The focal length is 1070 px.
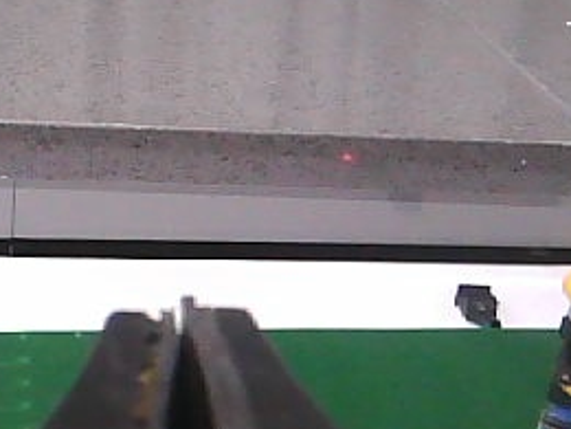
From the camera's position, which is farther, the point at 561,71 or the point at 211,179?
the point at 561,71

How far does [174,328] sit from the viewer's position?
12.2cm

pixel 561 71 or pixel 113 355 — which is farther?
pixel 561 71

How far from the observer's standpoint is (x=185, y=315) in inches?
4.84

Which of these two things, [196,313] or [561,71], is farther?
[561,71]

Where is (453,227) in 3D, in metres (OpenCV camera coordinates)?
(0.112, 0.008, 0.745)

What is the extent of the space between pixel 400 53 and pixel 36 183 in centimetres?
32.1

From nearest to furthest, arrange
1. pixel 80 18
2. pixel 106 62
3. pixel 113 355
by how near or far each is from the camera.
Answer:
pixel 113 355 < pixel 106 62 < pixel 80 18

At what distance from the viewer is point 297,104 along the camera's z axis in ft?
2.347

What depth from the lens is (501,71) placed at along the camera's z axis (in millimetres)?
830

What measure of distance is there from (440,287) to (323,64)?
0.187 meters

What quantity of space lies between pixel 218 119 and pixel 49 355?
0.773 ft

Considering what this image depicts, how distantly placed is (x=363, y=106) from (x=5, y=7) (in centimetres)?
29.8

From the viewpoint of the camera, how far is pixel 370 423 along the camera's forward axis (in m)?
0.479

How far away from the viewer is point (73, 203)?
677 millimetres

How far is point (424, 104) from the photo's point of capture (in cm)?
74.4

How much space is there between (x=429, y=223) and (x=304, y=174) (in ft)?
0.332

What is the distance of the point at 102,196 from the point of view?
2.226 ft

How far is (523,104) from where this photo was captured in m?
0.767

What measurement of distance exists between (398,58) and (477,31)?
115 millimetres

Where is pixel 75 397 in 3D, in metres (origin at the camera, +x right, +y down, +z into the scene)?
(-0.019, 0.016, 0.096)

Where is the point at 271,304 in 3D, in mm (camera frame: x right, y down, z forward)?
(-9, 55, 670)

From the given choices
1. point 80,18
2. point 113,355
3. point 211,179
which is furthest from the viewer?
point 80,18
